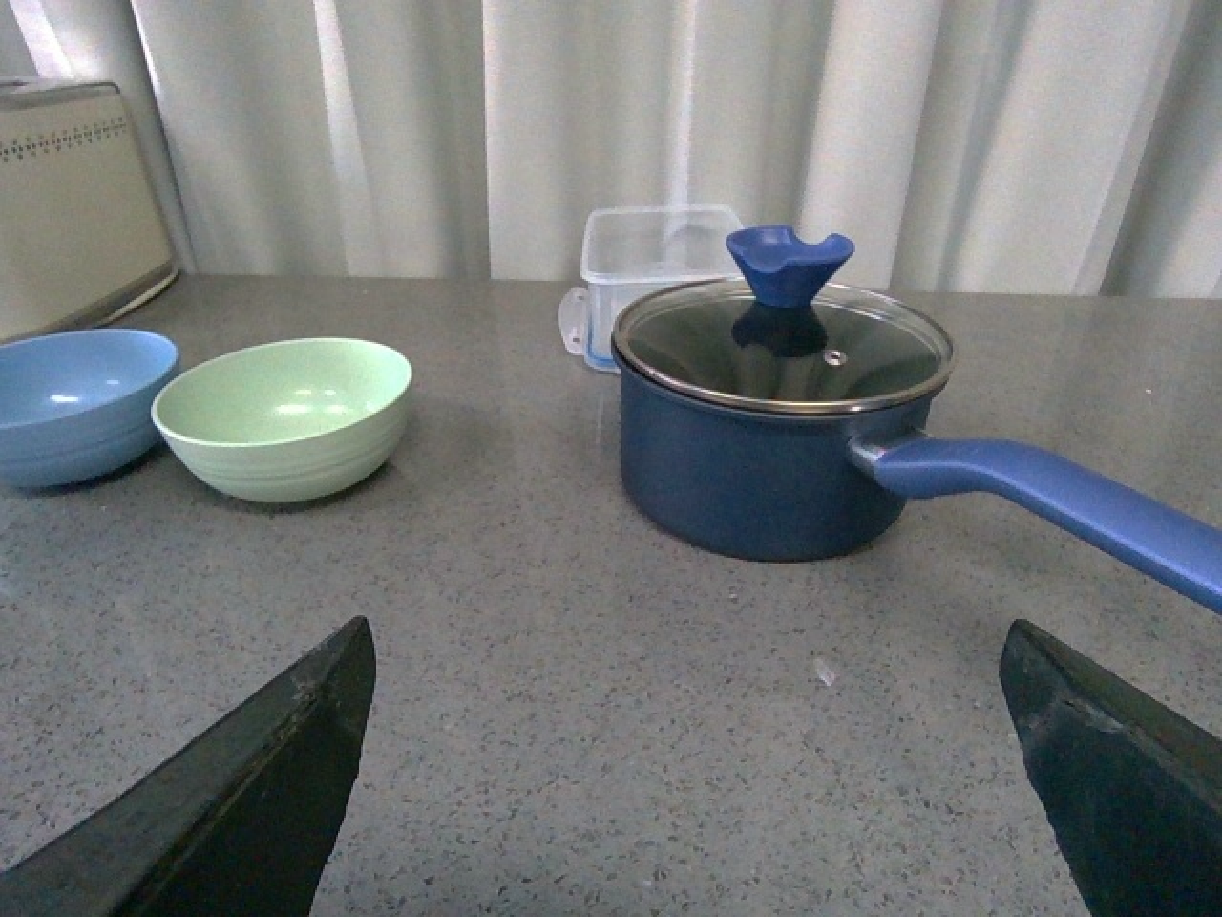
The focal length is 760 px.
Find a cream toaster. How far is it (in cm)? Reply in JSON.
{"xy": [86, 253], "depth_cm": 64.3}
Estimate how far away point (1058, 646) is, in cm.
9.2
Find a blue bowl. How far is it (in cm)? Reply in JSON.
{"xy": [79, 390], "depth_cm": 49.3}
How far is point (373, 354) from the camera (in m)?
0.464
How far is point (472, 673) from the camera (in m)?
0.312
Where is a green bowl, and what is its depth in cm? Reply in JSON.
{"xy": [287, 421], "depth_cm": 47.8}
